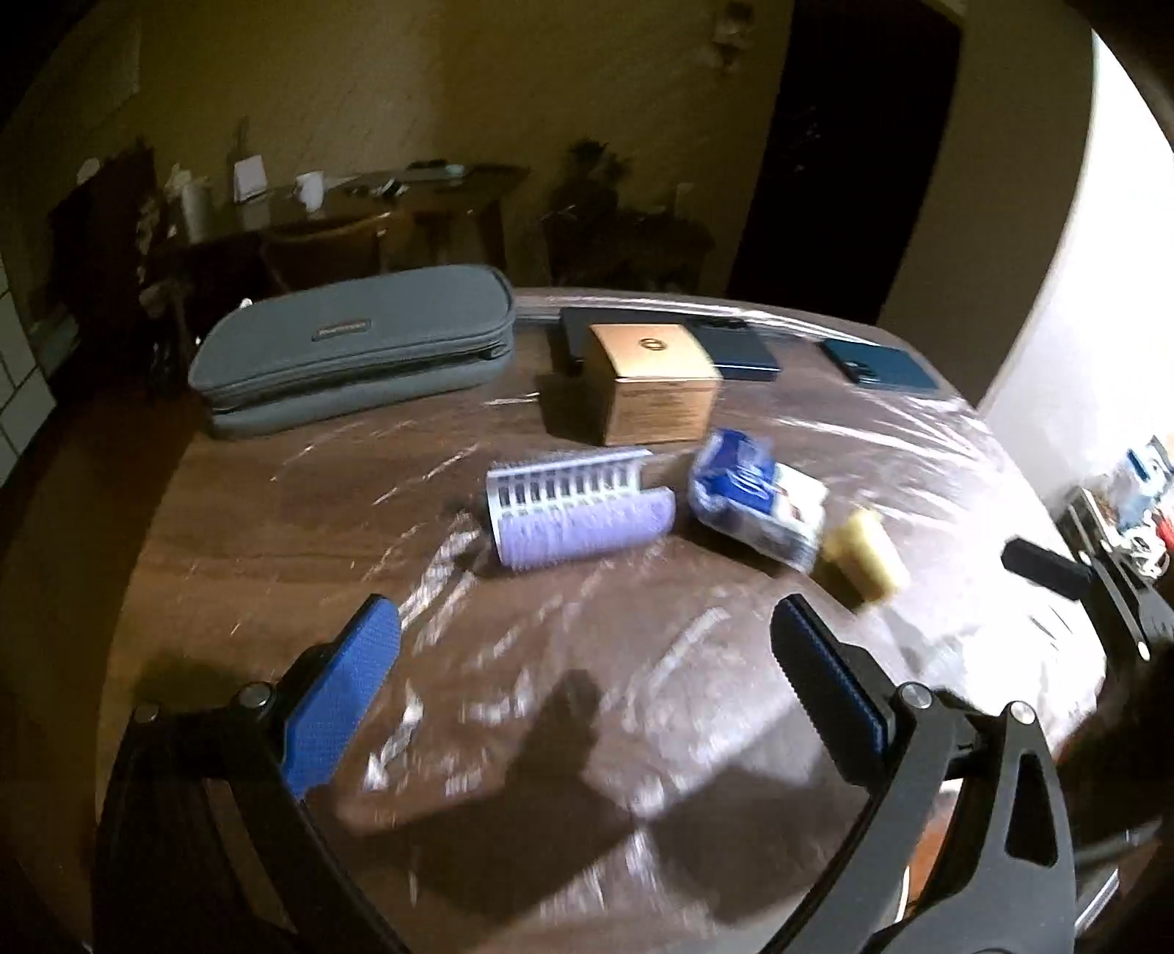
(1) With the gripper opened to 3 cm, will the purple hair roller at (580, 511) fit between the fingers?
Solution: no
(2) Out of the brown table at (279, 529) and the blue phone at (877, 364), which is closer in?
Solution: the brown table
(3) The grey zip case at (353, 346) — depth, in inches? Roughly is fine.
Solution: roughly 9 in
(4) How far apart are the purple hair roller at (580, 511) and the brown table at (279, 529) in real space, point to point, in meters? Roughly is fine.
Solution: roughly 0.15 m
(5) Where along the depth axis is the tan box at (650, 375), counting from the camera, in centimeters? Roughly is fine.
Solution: roughly 21 cm
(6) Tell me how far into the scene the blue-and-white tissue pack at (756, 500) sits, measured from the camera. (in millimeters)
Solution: roughly 187 mm
